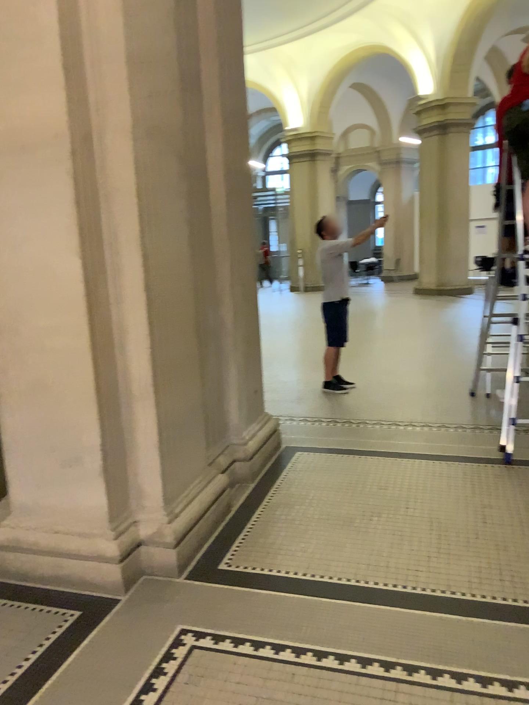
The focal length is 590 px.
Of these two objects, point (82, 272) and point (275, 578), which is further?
point (275, 578)

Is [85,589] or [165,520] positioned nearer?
[85,589]

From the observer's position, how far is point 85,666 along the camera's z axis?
2.13 m

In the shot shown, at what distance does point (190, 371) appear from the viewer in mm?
3051

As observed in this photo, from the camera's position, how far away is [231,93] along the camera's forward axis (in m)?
3.66

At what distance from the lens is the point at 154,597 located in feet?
8.34

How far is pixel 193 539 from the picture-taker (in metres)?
2.94

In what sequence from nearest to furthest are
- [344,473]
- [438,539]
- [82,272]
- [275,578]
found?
[82,272] → [275,578] → [438,539] → [344,473]

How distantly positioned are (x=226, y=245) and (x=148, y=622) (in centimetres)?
217

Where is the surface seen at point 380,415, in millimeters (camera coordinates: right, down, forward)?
(948, 542, 4844)

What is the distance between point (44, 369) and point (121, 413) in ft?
1.28

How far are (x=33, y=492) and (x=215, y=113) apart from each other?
2341 millimetres

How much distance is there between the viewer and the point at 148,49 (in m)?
2.55

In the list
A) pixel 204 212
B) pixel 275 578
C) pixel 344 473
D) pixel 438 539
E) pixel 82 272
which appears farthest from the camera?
pixel 344 473

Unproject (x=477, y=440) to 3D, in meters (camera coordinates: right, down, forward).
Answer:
(1.52, 0.65, 4.22)

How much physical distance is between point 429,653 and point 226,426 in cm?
185

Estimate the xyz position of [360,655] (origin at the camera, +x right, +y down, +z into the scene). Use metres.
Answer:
(0.35, 1.11, 2.12)

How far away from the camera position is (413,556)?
9.02 feet

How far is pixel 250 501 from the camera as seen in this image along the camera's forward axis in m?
3.44

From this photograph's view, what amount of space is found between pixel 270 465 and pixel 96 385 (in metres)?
1.75

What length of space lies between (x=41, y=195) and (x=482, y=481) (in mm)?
2878

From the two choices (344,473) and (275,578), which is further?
(344,473)

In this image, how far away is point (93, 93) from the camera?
248 cm
